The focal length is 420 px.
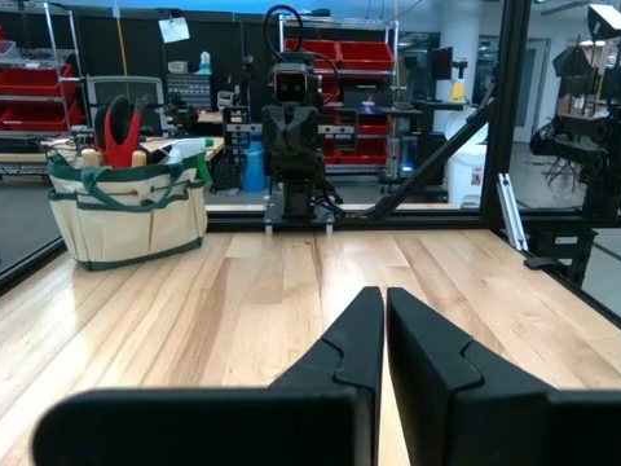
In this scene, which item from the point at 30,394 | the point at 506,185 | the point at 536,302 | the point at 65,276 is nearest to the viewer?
the point at 30,394

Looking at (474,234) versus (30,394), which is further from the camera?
(474,234)

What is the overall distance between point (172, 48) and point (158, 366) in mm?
4855

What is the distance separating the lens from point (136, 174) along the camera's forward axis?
0.570m

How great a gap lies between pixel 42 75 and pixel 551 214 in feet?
15.826

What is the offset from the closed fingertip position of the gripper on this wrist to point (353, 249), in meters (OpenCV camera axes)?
(0.052, 0.006, 0.569)

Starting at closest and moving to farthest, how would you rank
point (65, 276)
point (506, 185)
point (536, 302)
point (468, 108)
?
point (536, 302) → point (65, 276) → point (506, 185) → point (468, 108)

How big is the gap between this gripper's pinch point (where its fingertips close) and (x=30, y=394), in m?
0.378

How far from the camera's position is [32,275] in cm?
59.9

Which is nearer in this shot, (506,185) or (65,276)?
(65,276)

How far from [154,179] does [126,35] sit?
4.739m

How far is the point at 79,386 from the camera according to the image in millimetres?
374

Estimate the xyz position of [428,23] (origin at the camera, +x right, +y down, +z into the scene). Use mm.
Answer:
(1272, -2240, 4386)

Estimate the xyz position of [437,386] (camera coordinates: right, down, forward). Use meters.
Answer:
(0.019, 0.023, 0.062)

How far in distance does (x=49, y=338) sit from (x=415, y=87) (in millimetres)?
4498

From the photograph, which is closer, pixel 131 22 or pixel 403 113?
pixel 403 113

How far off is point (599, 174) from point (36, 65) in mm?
5015

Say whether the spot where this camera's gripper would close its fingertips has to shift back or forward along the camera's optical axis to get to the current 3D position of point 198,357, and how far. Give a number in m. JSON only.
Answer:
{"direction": "forward", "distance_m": 0.302}

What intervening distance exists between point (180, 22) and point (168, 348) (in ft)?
15.958

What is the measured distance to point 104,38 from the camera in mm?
4540

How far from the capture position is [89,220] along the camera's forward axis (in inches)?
22.49

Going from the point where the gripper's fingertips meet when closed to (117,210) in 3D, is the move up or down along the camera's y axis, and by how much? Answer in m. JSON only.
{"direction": "up", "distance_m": 0.049}

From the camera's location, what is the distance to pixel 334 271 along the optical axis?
1.969ft

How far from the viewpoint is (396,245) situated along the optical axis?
2.278ft

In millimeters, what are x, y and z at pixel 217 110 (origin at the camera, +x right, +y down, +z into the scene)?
(-994, -1331, 4670)

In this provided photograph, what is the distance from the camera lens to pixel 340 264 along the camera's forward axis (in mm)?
620

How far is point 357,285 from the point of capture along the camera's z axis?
553mm
